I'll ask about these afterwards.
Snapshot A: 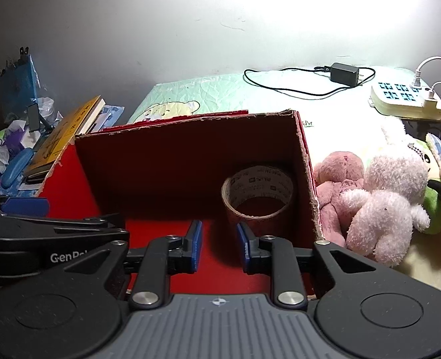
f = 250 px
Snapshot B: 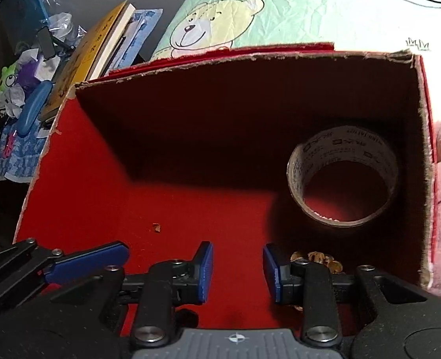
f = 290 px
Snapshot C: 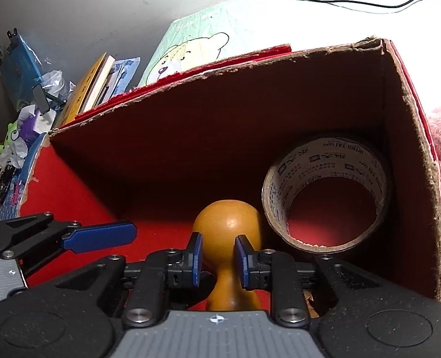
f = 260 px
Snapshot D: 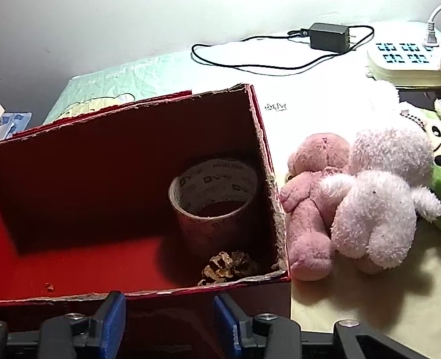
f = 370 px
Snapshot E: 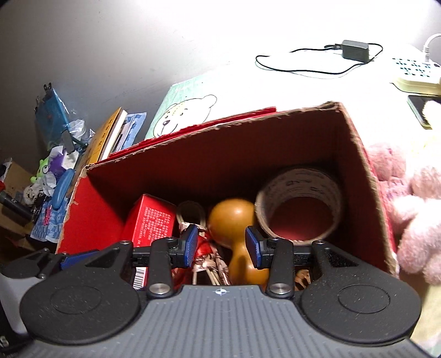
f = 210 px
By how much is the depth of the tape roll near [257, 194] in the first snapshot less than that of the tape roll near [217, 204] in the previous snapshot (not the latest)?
2.4 in
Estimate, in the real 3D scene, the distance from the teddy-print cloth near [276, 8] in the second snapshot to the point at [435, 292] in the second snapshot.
16.5 in
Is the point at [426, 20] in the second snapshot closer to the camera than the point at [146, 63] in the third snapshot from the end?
Yes
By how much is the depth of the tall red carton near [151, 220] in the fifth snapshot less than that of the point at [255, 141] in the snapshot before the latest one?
5.3 in
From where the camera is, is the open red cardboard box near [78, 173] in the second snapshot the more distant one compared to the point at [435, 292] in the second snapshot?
Yes
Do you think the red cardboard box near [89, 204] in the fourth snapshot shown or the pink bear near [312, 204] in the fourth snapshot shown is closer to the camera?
The pink bear
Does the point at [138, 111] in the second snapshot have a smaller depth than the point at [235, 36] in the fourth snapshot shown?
Yes
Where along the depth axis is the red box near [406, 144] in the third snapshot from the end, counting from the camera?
3.7 in
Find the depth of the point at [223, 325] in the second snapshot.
9.6 in
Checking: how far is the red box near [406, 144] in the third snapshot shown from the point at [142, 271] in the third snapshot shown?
4.7 in
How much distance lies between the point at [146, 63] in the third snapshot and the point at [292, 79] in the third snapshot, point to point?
24.8 in
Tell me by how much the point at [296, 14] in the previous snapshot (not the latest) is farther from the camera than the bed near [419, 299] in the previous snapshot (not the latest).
15.4 in
